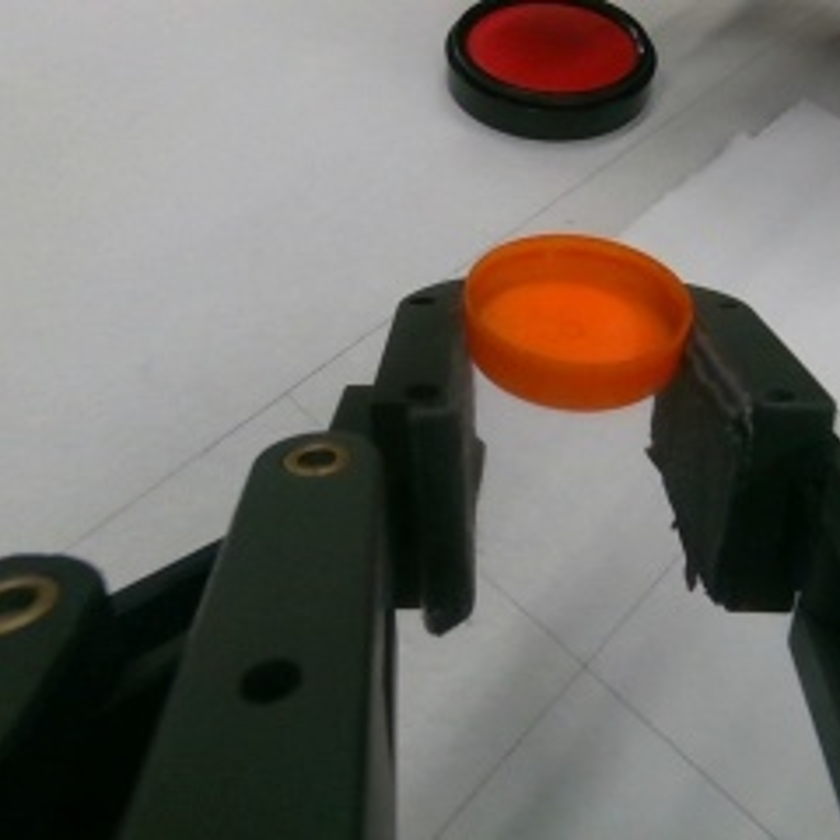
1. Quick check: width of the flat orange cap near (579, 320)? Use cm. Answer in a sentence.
The flat orange cap near (579, 320) is approximately 3.1 centimeters in width.
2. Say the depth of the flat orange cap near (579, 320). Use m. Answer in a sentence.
The distance between the lens and the flat orange cap near (579, 320) is 0.112 meters.
